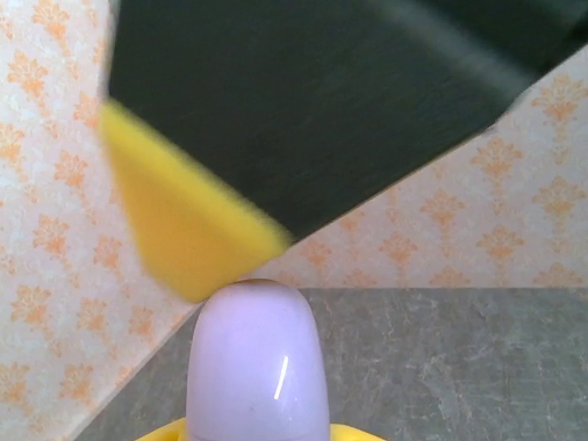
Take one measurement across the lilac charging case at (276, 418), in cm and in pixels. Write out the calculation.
Actual span ≈ 2.0 cm
Edge pixels: (186, 424), (329, 415)
Span in the image = sqrt((329 - 186)^2 + (424 - 415)^2) = 143 px
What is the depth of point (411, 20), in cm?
5.1
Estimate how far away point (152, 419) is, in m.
0.560
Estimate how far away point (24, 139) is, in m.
0.560
